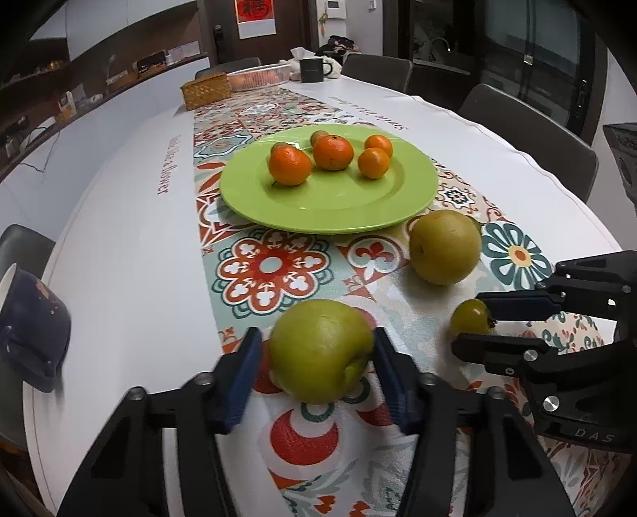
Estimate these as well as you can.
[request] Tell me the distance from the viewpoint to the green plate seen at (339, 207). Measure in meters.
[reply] 0.200 m.
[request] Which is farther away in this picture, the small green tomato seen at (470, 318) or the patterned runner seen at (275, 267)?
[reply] The patterned runner.
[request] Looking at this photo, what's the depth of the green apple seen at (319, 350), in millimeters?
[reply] 89 mm.
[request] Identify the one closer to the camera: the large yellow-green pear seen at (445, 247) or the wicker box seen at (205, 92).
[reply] The large yellow-green pear.
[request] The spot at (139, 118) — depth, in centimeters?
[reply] 115.1 cm.
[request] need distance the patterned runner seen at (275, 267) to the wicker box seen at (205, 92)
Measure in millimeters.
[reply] 765 mm.
